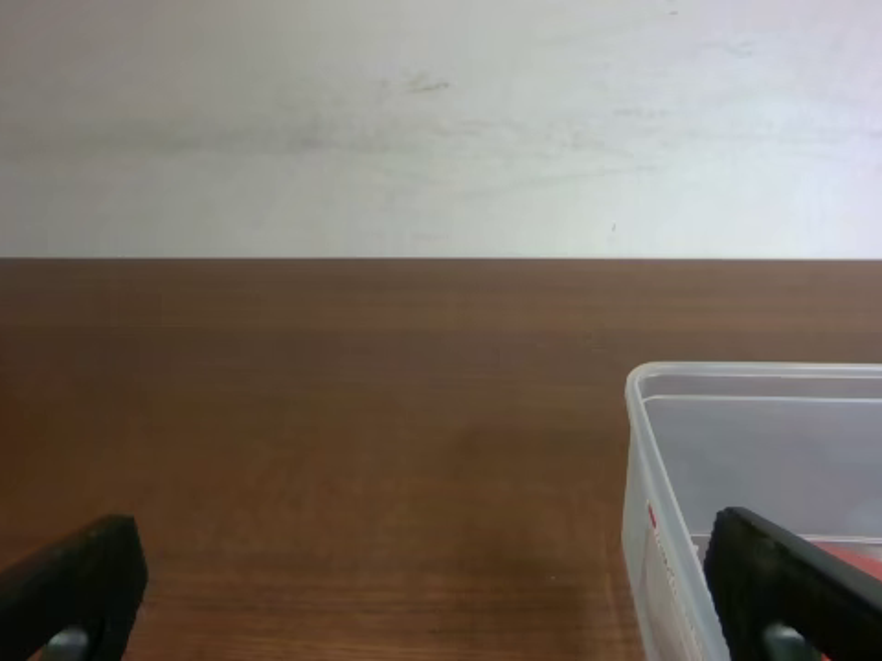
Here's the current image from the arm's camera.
What left-right shift would put the TCP in line with the container at (862,450)? Answer in inches. Round it. -> right by 8
how far ahead of the gripper tips is the container at (862,450) along its axis
Answer in inches. Round it. Digits only. -> 6
